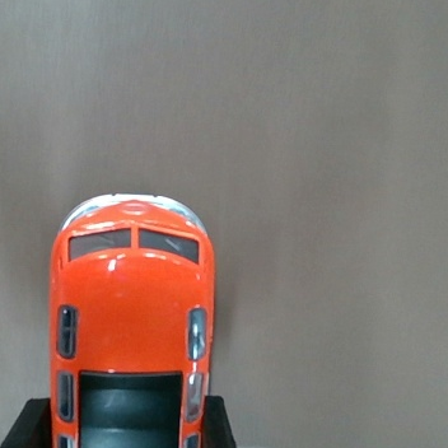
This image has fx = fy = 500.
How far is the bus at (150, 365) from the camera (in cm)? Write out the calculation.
True span ≈ 4.1 cm
Opposite edges: (51, 365), (209, 365)
Apparent span = 209 − 51 = 158 px
Distance = focal length × true span ÷ apparent span = 500 × 4.1 ÷ 158 = 13.0 cm
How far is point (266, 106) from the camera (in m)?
0.168
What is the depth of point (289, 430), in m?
0.187
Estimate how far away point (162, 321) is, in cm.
12.3
